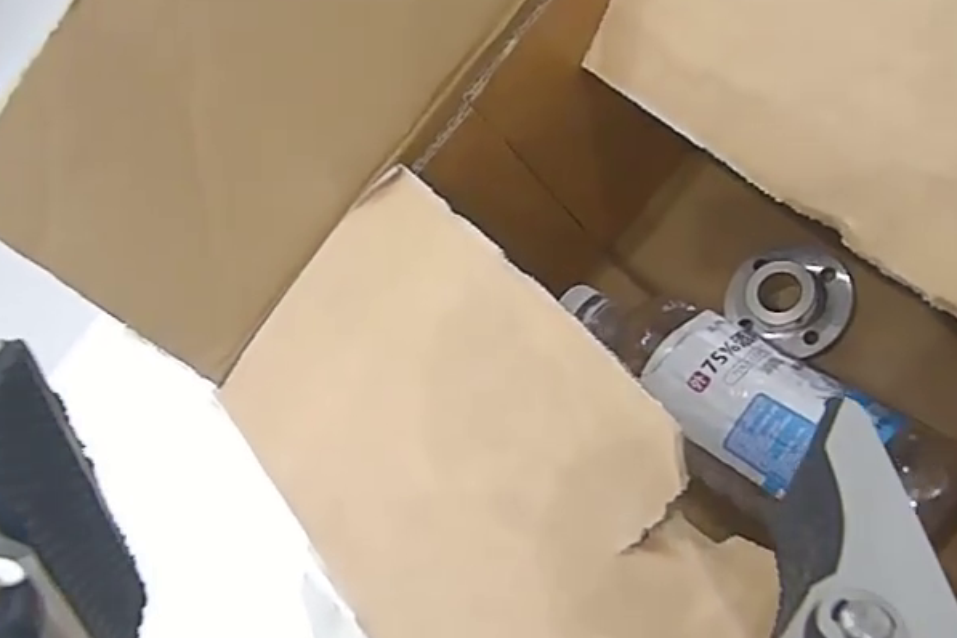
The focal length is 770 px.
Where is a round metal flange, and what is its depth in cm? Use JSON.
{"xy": [792, 297], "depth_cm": 36.2}
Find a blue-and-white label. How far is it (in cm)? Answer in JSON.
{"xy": [759, 415], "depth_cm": 29.1}
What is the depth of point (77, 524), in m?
0.10
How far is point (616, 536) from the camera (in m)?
0.21
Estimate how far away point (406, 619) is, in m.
0.24
